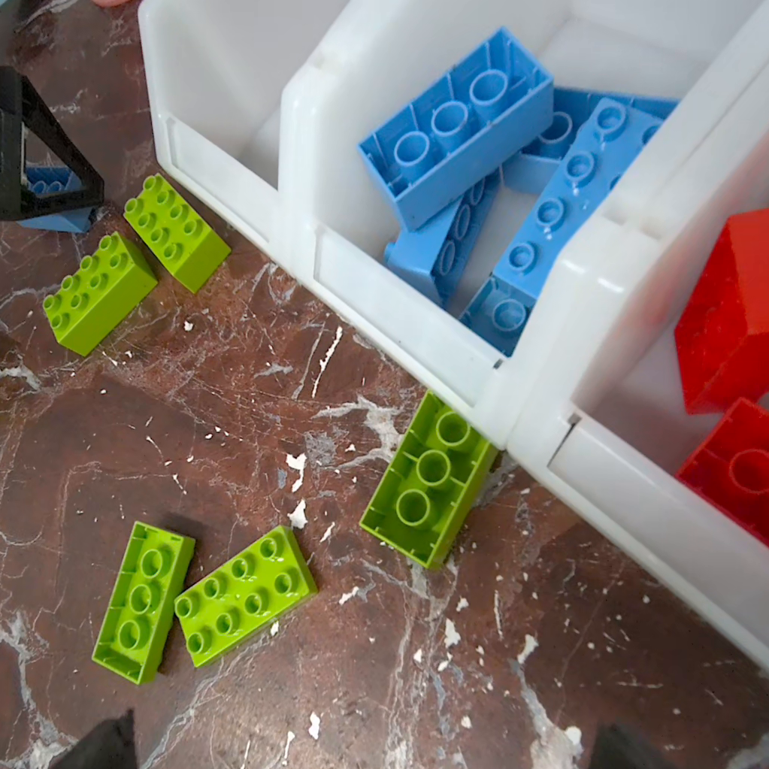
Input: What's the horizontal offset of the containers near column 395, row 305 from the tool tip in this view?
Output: Approximately 1.7 cm right.
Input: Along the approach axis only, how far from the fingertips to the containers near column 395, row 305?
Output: Roughly 13.2 cm ahead of the tips.
